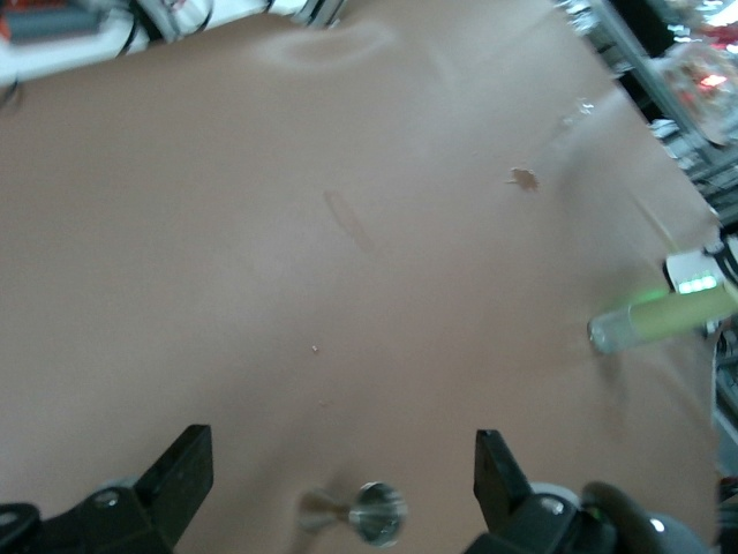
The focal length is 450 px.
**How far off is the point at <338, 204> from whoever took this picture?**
I'd estimate 62.0 centimetres.

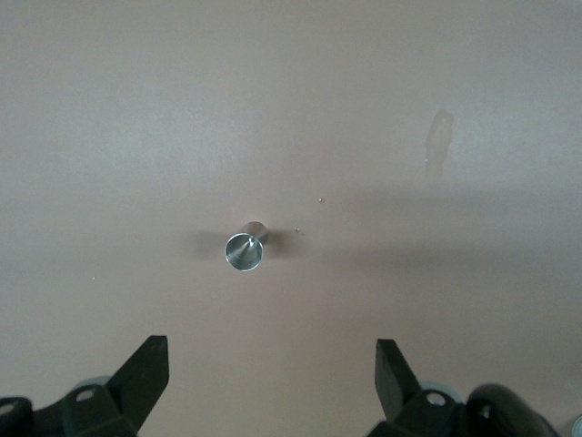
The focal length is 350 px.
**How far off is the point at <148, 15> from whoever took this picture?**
I'd estimate 50.8 centimetres.

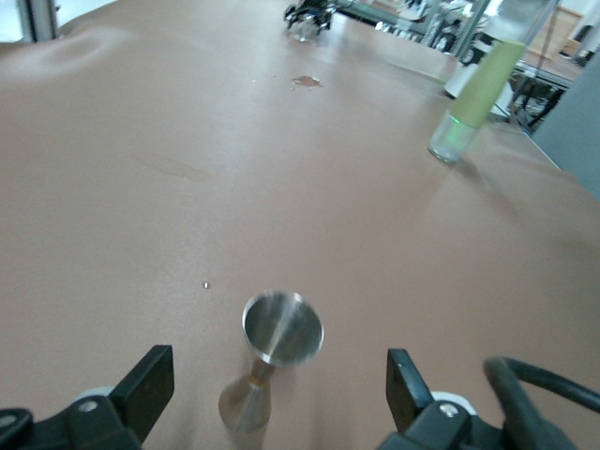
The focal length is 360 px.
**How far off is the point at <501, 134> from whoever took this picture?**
I'd estimate 101.6 centimetres.

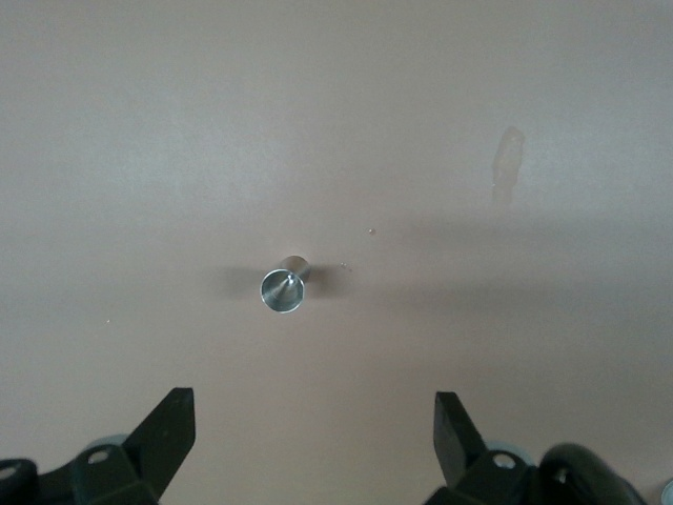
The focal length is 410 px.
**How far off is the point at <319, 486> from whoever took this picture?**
I'd estimate 61.4 centimetres.

